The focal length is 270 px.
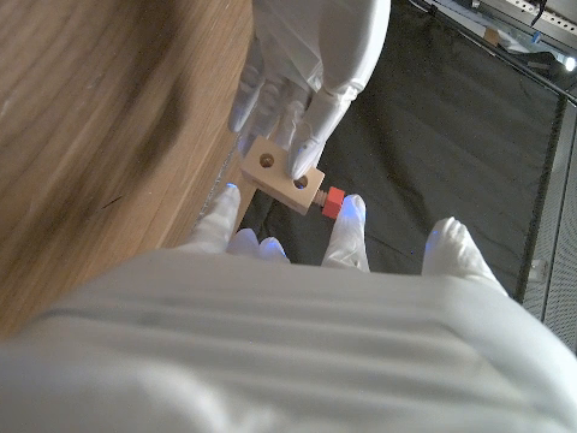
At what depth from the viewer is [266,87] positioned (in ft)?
0.80

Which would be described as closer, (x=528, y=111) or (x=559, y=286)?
(x=528, y=111)

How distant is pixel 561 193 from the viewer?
135.4 cm

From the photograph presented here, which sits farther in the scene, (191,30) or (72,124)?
(191,30)

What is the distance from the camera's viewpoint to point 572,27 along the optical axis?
1477 millimetres

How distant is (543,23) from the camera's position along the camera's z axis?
1541 mm

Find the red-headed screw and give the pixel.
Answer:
(334, 197)

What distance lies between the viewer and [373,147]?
79.3 centimetres

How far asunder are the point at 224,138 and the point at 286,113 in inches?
8.09

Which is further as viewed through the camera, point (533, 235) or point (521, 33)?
point (521, 33)

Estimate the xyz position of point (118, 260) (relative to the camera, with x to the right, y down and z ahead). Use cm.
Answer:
(-17.8, 4.3, 30.2)

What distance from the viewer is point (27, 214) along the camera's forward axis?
0.20 m

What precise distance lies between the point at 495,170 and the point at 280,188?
2.897 ft

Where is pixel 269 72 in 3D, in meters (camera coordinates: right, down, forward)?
(-0.015, -0.115, 0.239)

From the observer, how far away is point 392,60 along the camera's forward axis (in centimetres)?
86.7

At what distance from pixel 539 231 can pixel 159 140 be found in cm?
101.3

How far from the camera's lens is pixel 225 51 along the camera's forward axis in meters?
0.34

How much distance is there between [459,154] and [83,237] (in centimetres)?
92.4
